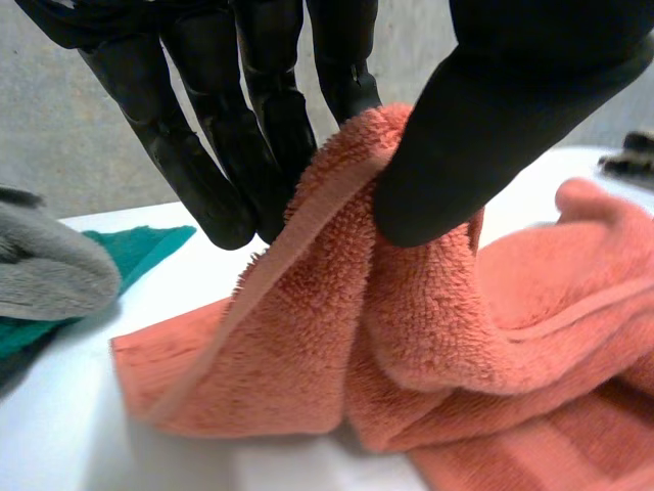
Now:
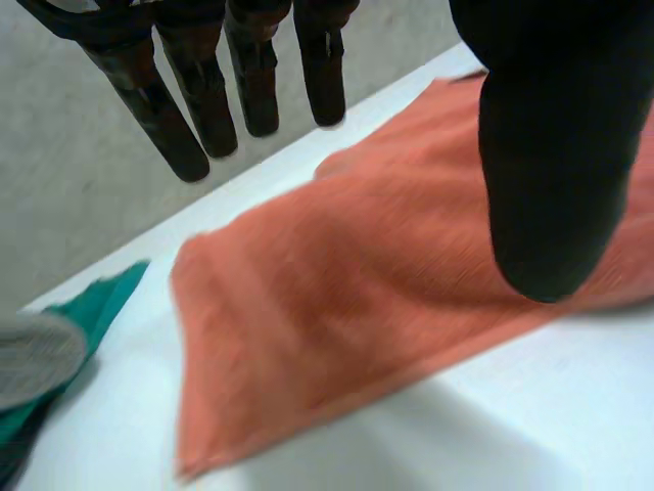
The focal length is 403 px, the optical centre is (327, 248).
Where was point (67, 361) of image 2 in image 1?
[100, 296]
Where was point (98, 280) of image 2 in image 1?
[146, 227]
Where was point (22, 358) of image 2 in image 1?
[64, 276]
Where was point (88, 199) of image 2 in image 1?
hidden
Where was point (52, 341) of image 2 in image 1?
[95, 271]
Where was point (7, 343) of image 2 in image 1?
[56, 255]
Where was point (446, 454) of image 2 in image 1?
out of view
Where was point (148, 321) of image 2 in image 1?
[181, 288]
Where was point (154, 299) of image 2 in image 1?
[193, 268]
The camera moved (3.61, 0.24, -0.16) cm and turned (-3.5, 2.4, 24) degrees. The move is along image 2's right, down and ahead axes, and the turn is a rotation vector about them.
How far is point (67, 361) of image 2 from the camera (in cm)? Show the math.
Match in image 1: (100, 296)
Lens distortion: small
With the camera's turn undone = (100, 296) rotated by (3.5, -2.4, -24) degrees = (116, 365)
Shift in x = 116 - 67 = 49 px
Pixels from centre = 116 - 327 = -211 px
Depth = (focal length * move right - pixels from centre * move ahead) / shift = (403 * 3.61 - (-211) * (-0.16)) / 49 = (1454.83 - 33.76) / 49 = 1421.07 / 49 = 29.0 cm
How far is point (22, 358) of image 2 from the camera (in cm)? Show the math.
Match in image 1: (64, 276)
Lens distortion: small
With the camera's turn undone = (64, 276) rotated by (3.5, -2.4, -24) degrees = (73, 362)
Shift in x = 73 - 22 = 51 px
Pixels from centre = 73 - 327 = -254 px
Depth = (focal length * move right - pixels from centre * move ahead) / shift = (403 * 3.61 - (-254) * (-0.16)) / 51 = (1454.83 - 40.64) / 51 = 1414.19 / 51 = 27.7 cm
